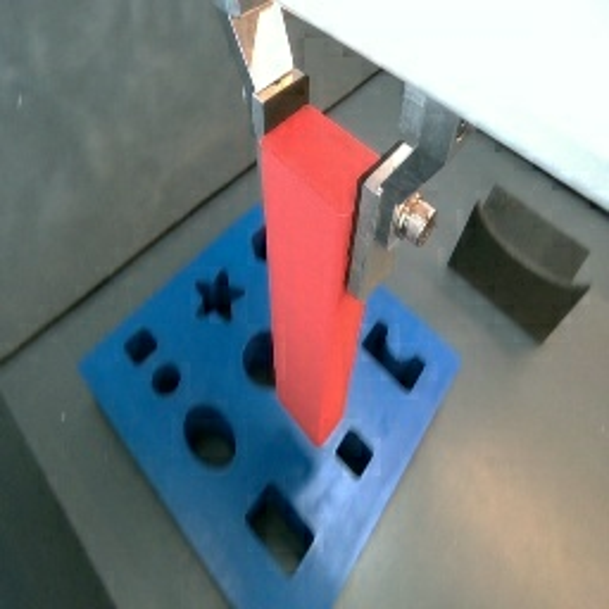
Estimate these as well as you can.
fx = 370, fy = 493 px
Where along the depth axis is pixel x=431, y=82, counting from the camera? ~7.5 cm
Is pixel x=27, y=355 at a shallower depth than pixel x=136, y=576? nope
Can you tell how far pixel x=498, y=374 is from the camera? ~38.0 cm
